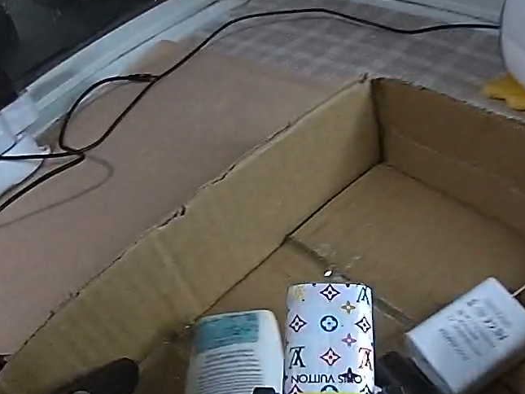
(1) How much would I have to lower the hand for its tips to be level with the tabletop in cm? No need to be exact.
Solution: The tool tip's height over the tabletop is 9 centimeters.
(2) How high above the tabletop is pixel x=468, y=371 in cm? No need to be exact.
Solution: Relative to the tabletop, the height of pixel x=468, y=371 is 3 centimeters.
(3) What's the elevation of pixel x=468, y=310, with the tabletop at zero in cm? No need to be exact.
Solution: Measured up from the tabletop, pixel x=468, y=310 is at 3 centimeters.
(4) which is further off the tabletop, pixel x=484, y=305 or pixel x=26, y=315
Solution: Of pixel x=484, y=305 and pixel x=26, y=315, pixel x=484, y=305 is higher.
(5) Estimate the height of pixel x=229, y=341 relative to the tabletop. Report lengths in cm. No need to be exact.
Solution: Measured up from the tabletop, pixel x=229, y=341 is at 3 centimeters.
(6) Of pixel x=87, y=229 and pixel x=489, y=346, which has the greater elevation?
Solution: Of pixel x=87, y=229 and pixel x=489, y=346, pixel x=489, y=346 is higher.
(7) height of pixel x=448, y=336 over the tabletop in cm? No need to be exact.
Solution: Pixel x=448, y=336 is 3 centimeters above the tabletop.
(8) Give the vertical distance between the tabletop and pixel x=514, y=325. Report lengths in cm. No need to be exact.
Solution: Measured up from the tabletop, pixel x=514, y=325 is at 3 centimeters.
